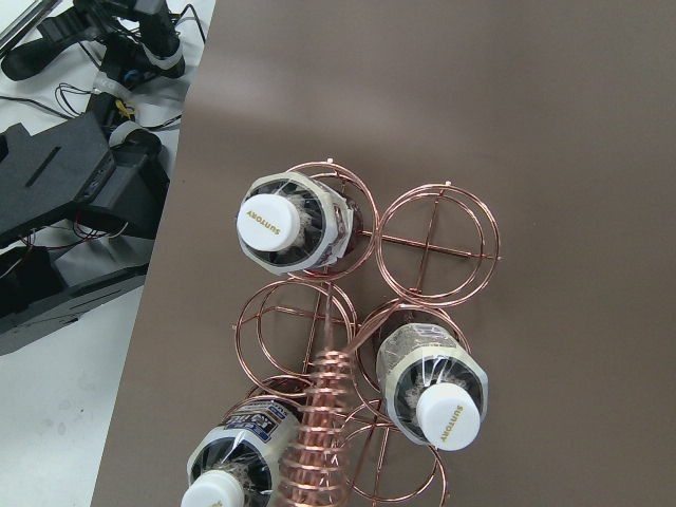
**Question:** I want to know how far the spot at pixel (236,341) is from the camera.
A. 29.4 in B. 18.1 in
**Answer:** B

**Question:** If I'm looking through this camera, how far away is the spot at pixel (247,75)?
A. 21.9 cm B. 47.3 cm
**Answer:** B

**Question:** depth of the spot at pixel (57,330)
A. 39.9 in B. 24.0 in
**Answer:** B

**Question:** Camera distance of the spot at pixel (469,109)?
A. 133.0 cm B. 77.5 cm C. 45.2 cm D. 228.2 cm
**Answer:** C

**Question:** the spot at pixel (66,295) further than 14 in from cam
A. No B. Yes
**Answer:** B

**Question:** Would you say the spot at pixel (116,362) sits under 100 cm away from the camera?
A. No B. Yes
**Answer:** B

